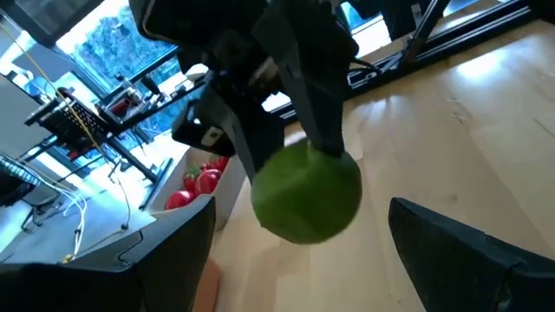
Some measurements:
Sideways move to line up with the tomato located at (182,198), please.
=> 18.9 cm to the left to line up with the tomato located at (182,198).
TCP to the green lime located at (307,183), side/vertical/depth components?
=> 0.1 cm to the right, 0.8 cm up and 0.5 cm forward to reach the green lime located at (307,183).
From this vantage point, how far off is the tomato located at (182,198)?
=> Around 51.1 cm.
